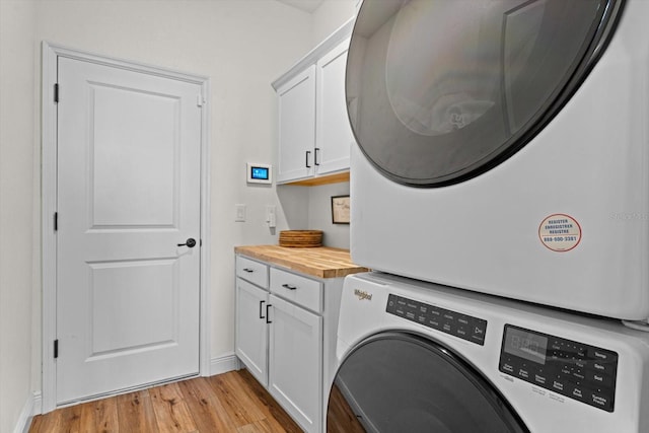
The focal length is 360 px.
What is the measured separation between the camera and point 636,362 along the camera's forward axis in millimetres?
432

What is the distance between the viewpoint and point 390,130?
82 cm

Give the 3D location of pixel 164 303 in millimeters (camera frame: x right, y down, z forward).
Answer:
(-1054, 576, 2383)

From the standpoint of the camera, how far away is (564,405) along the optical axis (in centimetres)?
49

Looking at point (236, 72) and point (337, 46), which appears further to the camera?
point (236, 72)

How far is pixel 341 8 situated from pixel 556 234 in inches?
102

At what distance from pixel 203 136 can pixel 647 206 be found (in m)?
2.45

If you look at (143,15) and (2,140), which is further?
(143,15)

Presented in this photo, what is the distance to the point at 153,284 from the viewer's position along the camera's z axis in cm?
234

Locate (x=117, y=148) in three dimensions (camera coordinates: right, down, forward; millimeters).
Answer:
(-1285, -421, 2236)

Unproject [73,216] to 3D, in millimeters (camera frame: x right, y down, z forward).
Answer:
(-1475, 0, 2121)

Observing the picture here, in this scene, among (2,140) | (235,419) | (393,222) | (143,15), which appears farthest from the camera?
(143,15)

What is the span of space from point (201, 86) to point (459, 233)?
233cm

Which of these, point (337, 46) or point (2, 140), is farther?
point (337, 46)

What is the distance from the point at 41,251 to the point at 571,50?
250 cm

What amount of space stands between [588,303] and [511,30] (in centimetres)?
42

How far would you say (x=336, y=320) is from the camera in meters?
1.53

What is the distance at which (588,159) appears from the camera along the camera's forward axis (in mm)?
483

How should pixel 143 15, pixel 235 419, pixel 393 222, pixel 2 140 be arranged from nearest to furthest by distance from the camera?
pixel 393 222, pixel 2 140, pixel 235 419, pixel 143 15

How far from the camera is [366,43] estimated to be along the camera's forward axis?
0.91 metres

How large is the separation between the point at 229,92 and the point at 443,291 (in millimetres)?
2314

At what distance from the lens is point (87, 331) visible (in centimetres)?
216

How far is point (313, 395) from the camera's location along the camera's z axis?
1564 millimetres
